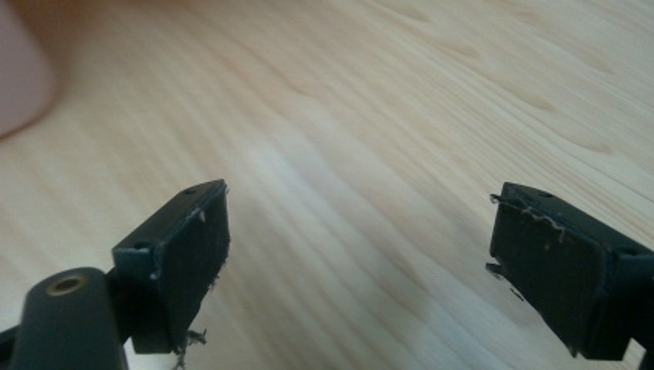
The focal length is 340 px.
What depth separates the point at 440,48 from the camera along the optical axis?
184mm

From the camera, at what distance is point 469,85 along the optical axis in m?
0.174

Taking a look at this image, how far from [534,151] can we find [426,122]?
0.054 m

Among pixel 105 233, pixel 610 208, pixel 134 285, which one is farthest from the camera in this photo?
pixel 610 208

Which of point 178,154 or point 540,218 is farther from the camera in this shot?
point 178,154

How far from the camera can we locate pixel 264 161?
137 mm

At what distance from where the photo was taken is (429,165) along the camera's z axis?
147 millimetres

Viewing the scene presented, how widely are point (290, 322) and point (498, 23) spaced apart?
0.207 m

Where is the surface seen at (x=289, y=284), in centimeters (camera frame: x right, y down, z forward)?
(-1.3, 3.4, 11.6)

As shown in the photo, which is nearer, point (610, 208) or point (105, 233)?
point (105, 233)

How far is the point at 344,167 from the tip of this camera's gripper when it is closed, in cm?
3.1

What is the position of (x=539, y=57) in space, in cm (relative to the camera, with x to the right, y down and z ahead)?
(12.3, -7.4, 19.3)

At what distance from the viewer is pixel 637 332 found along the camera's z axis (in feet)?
0.206

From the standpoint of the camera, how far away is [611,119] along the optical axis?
17.7 centimetres

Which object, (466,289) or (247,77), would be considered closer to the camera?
(466,289)

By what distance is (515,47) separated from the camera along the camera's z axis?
19.5 centimetres

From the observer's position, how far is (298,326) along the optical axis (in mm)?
110

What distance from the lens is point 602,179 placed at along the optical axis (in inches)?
6.19

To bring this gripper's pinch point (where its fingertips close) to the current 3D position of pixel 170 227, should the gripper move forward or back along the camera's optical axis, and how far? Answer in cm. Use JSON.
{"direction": "back", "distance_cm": 4.4}

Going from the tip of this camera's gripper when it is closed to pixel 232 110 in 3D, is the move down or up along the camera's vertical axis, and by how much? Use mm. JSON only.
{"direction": "up", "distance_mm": 39}

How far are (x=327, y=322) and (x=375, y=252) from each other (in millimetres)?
31

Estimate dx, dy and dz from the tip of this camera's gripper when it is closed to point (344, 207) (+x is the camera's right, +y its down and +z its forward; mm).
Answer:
(-2, 2, 20)

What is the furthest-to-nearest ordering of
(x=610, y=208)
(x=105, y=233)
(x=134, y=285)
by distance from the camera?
(x=610, y=208) > (x=105, y=233) > (x=134, y=285)

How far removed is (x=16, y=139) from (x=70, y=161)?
2.3 centimetres

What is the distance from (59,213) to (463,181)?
0.156m

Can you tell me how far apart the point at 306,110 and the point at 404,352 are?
104mm

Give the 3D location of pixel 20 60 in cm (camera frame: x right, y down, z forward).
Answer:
(-13.0, -5.3, 14.2)
